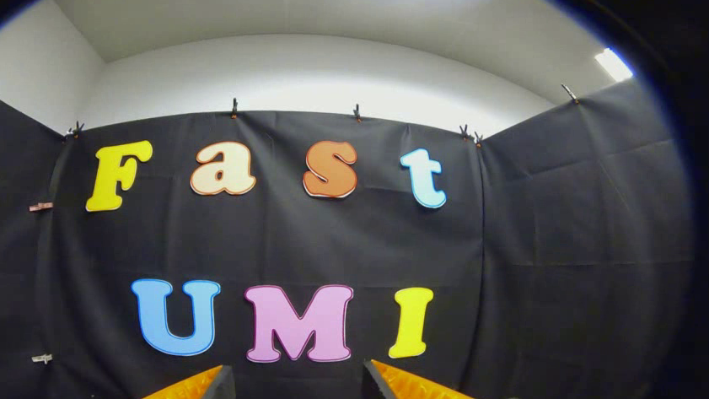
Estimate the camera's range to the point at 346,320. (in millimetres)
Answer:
~864 mm.
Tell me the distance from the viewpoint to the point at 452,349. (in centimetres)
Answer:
~95.2 cm.
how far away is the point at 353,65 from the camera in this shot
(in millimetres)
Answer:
~1383 mm.
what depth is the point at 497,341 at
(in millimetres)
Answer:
~910 mm.
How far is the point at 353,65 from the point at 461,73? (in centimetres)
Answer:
~85.4 cm.
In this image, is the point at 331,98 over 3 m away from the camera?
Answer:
No.
